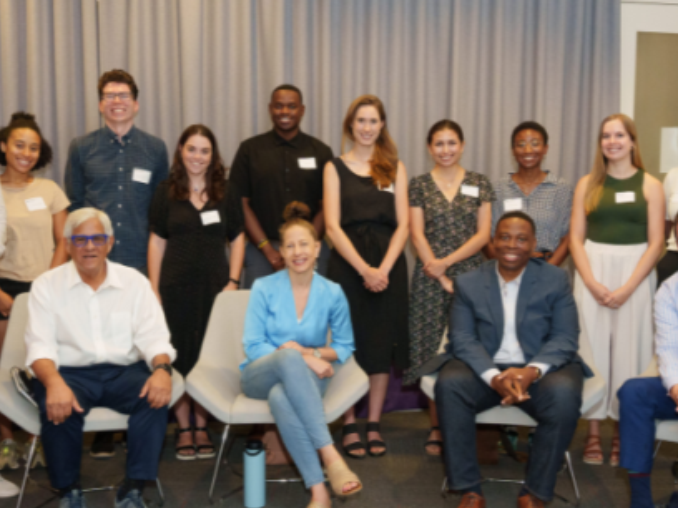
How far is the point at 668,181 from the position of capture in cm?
394

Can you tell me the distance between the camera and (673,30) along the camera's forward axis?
212 inches

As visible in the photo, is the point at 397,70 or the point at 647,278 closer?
the point at 647,278

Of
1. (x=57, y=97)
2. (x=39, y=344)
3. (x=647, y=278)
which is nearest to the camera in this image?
(x=39, y=344)

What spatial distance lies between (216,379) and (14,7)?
8.92ft

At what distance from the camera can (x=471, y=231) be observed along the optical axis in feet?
13.4

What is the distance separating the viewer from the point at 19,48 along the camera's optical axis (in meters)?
4.65

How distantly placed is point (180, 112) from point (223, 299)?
165cm

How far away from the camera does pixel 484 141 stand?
514 centimetres

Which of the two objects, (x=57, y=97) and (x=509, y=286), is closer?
(x=509, y=286)

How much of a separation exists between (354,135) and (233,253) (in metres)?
0.90

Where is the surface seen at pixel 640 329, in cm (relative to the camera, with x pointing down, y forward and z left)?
(38, 378, -150)

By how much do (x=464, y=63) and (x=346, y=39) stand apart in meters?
0.80

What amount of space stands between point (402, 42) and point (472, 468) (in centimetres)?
292

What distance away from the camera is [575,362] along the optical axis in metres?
3.33

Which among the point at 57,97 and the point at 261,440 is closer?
the point at 261,440

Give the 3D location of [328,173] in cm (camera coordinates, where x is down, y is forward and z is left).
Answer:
(-43, 409, 6)

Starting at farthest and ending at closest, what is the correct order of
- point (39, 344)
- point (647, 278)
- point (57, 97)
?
point (57, 97), point (647, 278), point (39, 344)

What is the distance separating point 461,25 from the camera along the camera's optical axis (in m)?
5.02

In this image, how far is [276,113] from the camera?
425 cm

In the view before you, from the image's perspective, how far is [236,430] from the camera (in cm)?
460

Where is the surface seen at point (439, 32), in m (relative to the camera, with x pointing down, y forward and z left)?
(-1.46, 5.03, -0.66)

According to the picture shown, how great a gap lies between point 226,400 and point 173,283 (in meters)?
0.87
